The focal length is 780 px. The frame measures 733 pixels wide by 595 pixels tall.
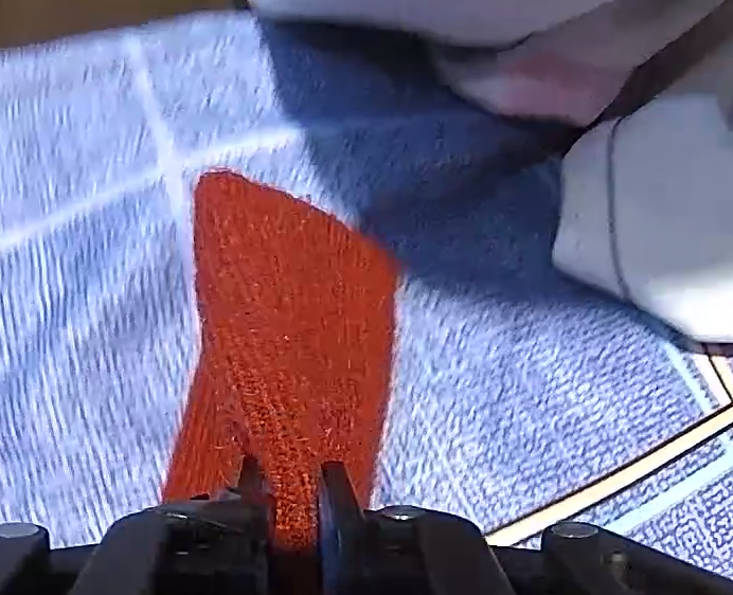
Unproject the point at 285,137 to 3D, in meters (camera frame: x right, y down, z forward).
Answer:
(-0.029, -0.059, 0.287)

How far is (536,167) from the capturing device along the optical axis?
291mm

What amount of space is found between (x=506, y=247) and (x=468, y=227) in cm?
1.5

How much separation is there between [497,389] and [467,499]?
0.129ft

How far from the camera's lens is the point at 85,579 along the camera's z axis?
76 millimetres

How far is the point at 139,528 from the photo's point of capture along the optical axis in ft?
0.295

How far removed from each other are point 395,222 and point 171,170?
0.271 ft

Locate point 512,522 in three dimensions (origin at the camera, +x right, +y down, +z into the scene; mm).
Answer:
(43, 65, 222)

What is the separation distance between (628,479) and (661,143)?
114mm

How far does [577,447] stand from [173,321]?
133 mm

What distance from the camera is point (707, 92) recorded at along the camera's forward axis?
25.8cm

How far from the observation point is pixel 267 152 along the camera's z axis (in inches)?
11.06

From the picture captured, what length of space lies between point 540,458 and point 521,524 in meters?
0.023

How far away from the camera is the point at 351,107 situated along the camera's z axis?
298 mm

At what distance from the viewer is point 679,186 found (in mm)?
254

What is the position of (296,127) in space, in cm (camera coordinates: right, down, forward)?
(-2.6, -6.3, 29.0)

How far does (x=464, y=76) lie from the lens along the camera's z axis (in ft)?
0.929

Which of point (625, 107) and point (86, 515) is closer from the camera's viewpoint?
point (86, 515)

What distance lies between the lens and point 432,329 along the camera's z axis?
25.6cm
